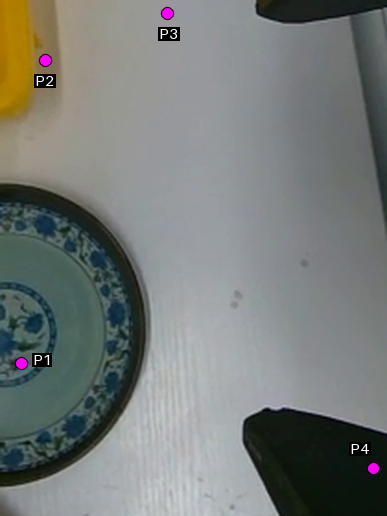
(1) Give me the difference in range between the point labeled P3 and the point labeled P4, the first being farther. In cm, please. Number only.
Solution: 27.1
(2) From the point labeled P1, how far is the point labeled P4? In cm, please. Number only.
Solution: 28.1
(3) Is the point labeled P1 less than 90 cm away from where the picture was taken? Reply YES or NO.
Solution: YES
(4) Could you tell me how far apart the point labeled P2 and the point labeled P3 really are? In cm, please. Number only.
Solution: 7.3
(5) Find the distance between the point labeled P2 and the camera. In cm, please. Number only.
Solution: 39.6
